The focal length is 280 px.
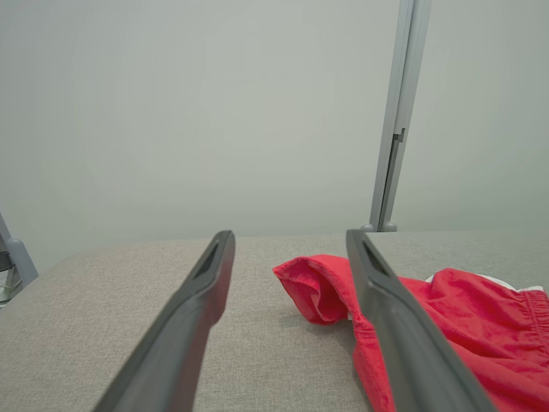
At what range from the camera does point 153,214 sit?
2.415 feet

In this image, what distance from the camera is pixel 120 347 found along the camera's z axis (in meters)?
0.271

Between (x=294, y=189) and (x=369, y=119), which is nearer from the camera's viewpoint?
(x=369, y=119)

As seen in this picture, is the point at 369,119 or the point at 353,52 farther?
the point at 369,119

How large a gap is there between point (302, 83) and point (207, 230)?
43.1cm

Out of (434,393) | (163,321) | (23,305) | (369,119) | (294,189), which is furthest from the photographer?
(294,189)

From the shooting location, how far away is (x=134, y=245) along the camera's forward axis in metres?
0.488

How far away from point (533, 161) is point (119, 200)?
42.85 inches

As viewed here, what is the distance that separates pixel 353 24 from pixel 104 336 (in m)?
0.673

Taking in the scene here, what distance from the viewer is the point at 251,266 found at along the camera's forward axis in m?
0.383

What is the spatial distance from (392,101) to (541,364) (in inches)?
22.77

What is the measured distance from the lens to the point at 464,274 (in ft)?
0.931

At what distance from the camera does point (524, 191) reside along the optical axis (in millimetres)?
730

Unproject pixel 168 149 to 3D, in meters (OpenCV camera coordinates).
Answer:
(-0.243, -0.130, 0.672)

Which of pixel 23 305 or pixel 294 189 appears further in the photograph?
pixel 294 189

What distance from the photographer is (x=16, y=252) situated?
762 millimetres

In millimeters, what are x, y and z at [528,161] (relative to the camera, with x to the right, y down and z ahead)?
(686, -123, 695)

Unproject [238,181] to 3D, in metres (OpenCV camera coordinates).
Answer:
(-0.088, -0.061, 0.706)

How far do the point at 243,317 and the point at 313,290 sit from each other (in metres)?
0.091

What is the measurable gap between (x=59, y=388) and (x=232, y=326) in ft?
0.499

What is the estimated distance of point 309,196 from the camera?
2.385ft

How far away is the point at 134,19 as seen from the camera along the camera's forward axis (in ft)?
1.864

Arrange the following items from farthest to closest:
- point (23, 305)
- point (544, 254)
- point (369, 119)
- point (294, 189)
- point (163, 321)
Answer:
point (294, 189) → point (369, 119) → point (544, 254) → point (23, 305) → point (163, 321)
